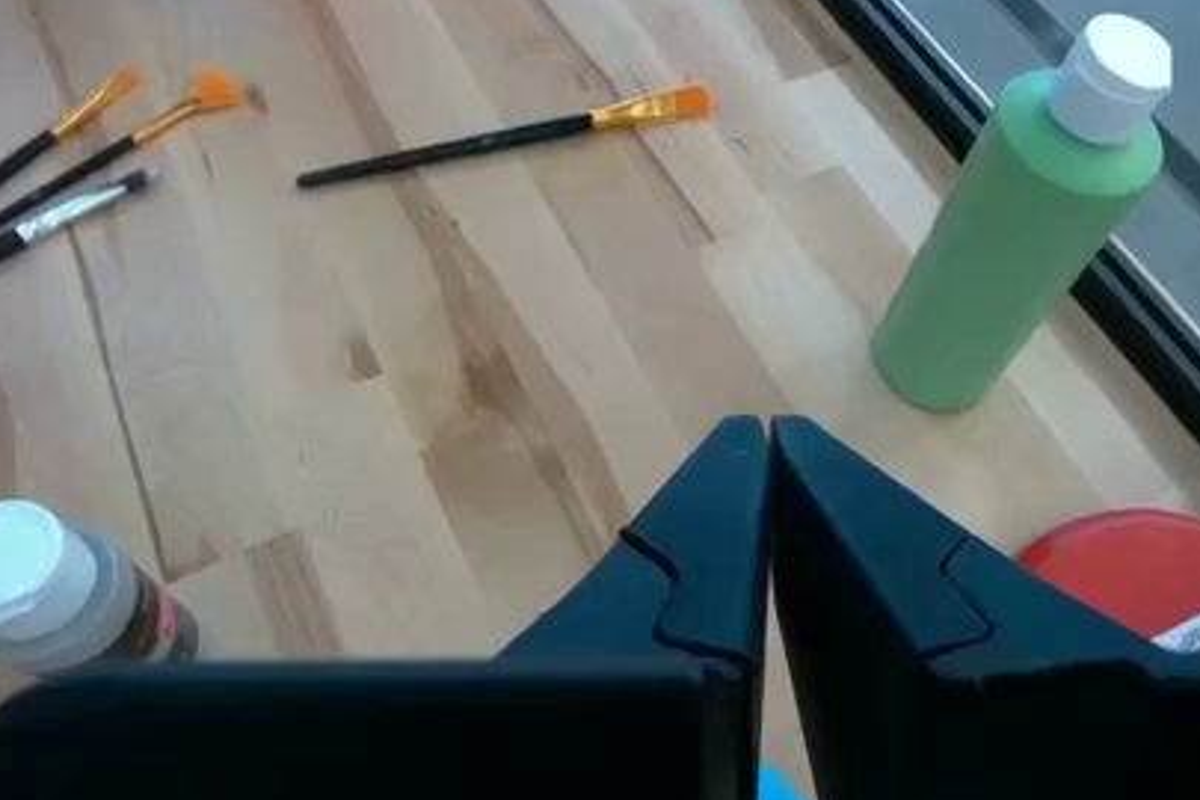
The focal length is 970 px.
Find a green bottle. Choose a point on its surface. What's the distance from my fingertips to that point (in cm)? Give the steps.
Where the fingertips would meet: pixel (788, 466), depth ≈ 10.9 cm
Green bottle: pixel (1065, 158), depth ≈ 26.7 cm
Forward = object depth − fingertip depth = 26.7 − 10.9 = 15.8 cm
Right of the fingertips ≈ 9.2 cm
Down from the fingertips ≈ -5.8 cm
Total distance = √(forward² + right² + down²) = √(15.8² + 9.2² + (-5.8)²) = 19.2 cm
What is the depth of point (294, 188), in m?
0.40
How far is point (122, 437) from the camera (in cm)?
33.1
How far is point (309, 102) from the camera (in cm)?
42.4
